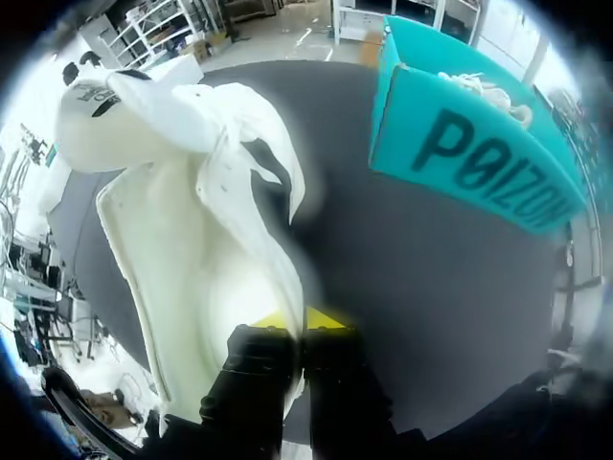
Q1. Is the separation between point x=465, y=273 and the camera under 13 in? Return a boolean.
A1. true

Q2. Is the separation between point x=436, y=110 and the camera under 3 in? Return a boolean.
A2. false

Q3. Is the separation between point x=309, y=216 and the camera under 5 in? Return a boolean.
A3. false

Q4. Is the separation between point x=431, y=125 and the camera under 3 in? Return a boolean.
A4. false

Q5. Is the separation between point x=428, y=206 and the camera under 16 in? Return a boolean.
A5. true

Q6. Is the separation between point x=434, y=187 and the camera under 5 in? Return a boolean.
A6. false

